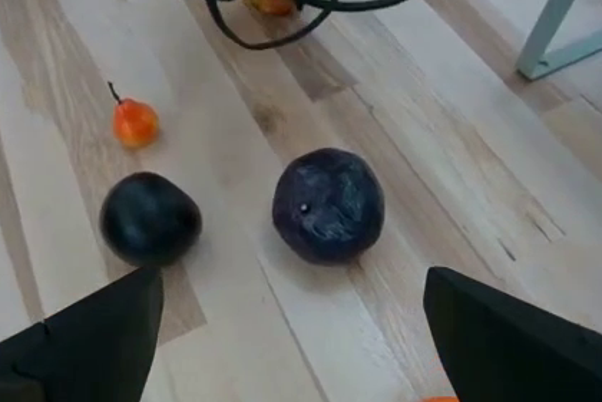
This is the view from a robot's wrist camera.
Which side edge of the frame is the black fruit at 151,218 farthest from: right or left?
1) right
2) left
1

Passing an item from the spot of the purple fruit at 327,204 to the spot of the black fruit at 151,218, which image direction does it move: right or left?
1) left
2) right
1

